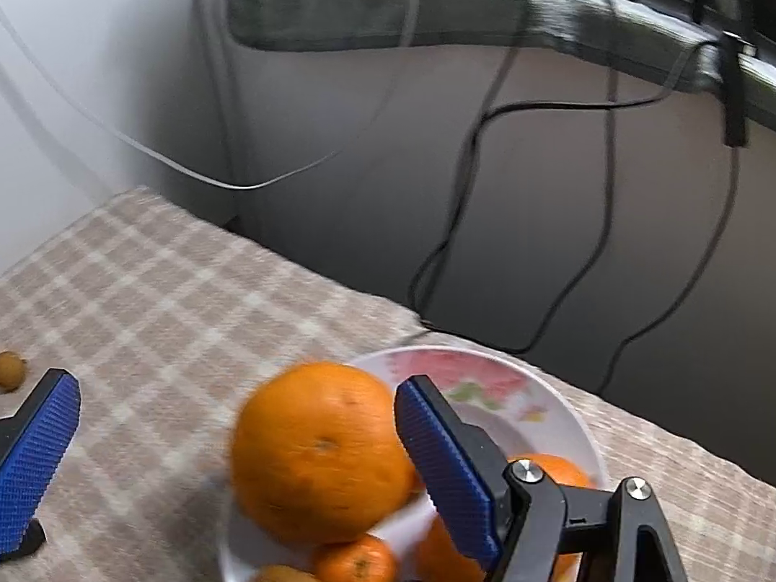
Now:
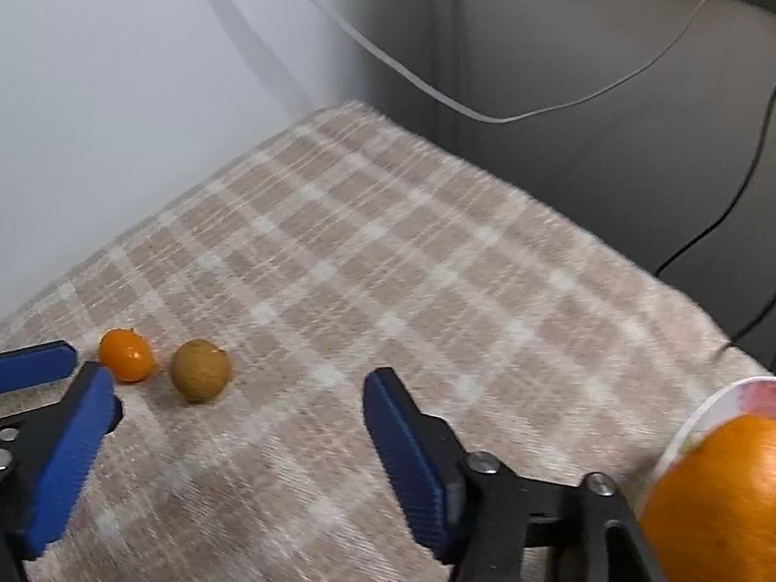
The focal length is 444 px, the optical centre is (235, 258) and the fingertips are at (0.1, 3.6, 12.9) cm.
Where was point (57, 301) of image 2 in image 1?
out of view
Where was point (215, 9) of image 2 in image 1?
[25, 133]
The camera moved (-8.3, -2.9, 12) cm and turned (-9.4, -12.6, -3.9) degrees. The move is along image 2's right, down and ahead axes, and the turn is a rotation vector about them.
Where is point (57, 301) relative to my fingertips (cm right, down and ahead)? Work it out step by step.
Same point in image 1: out of view, so can't triangulate
Depth by eye ~ 25.9 cm
Right of the camera ~ -11.1 cm
Down from the camera ~ 2.7 cm
Offset = (right, down, depth) - fingertips = (-11.1, 2.7, 25.9) - (0.1, 3.6, 12.9) = (-11.2, -0.9, 13.0) cm
Between the fingers? no
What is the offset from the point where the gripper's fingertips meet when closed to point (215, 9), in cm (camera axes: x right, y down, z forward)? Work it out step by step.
Same point in image 1: (25, 133)
Lens distortion: too large to triangulate
Depth by eye ~ 24.4 cm
Right of the camera ~ -1.2 cm
Down from the camera ~ -15.4 cm
Offset = (right, down, depth) - fingertips = (-1.2, -15.4, 24.4) - (0.1, 3.6, 12.9) = (-1.3, -19.0, 11.5) cm
Between the fingers? no
